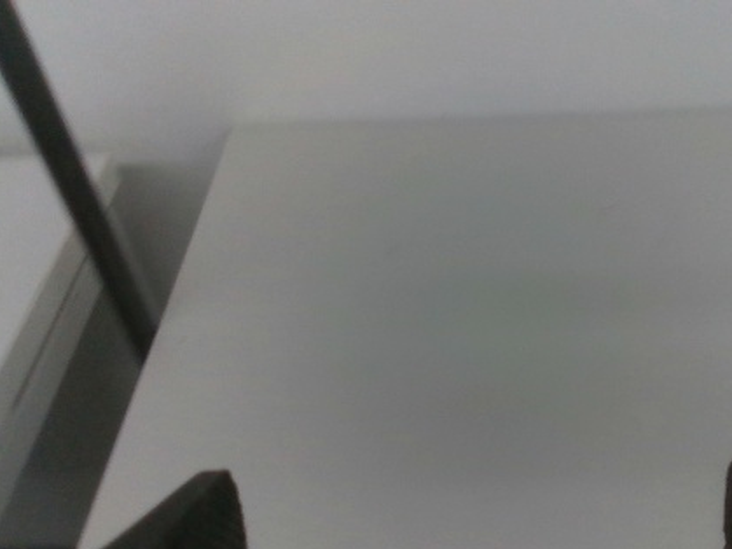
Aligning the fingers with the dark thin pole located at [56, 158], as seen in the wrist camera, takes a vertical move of 0.5 centimeters up.
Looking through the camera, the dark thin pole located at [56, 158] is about 38.6 centimeters away.
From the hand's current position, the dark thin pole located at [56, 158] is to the left.
